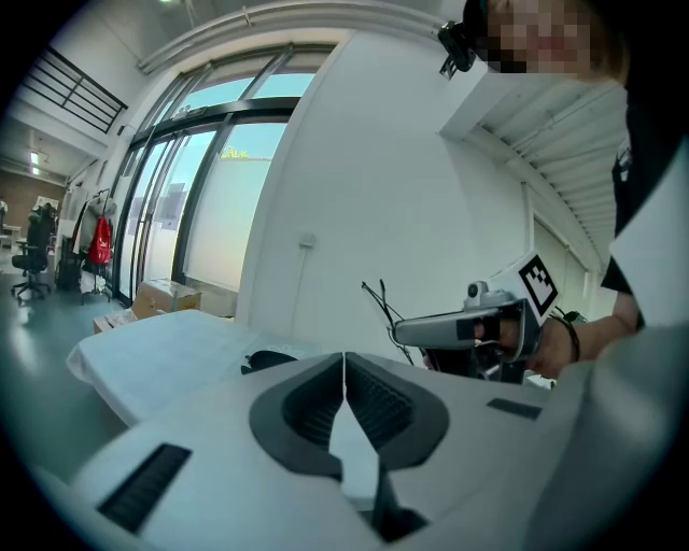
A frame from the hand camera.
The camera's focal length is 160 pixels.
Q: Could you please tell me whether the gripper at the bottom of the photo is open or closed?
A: The gripper looks closed, with its fingertips meeting or nearly meeting.
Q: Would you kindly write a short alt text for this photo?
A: Fisheye view from a gripper in a bright white room, with a cloth-covered table, tall windows and a person on the right.
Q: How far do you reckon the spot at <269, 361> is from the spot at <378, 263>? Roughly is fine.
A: roughly 768 mm
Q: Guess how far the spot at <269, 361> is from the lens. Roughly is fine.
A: roughly 457 mm
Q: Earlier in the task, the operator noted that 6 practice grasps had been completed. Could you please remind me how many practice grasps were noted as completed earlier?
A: 6 practice grasps
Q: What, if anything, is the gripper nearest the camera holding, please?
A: Nothing that can be seen
